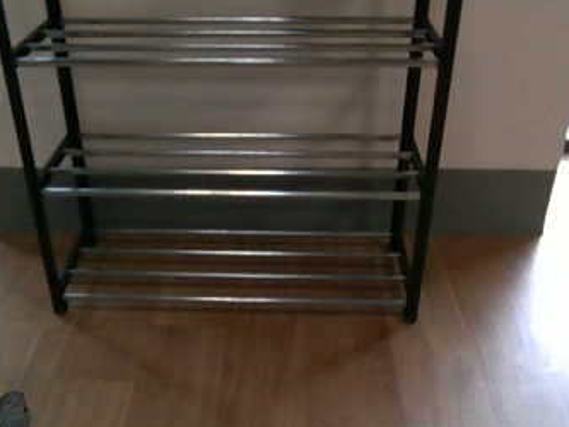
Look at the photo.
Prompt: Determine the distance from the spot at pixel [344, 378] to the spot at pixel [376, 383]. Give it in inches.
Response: 1.6 in

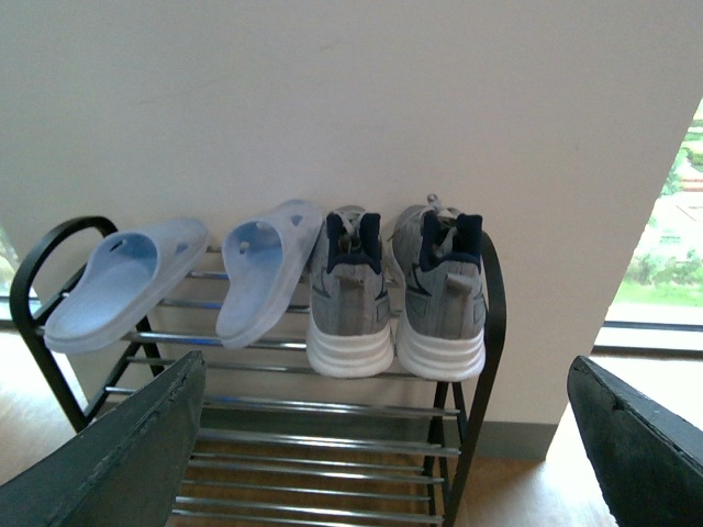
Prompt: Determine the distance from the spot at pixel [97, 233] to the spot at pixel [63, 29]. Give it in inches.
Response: 9.6 in

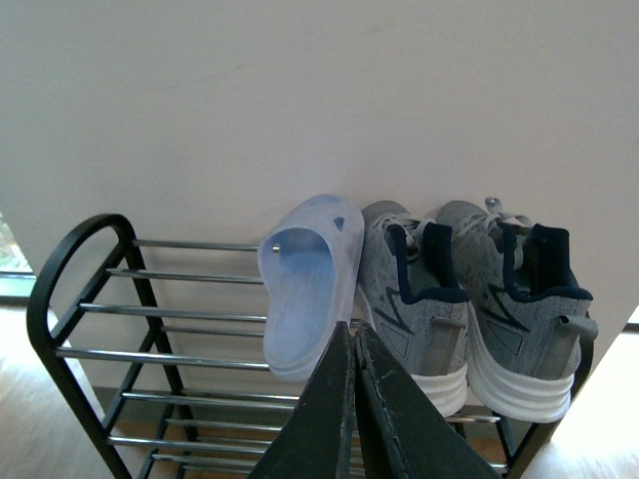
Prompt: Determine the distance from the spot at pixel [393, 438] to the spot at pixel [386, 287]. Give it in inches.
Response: 11.0 in

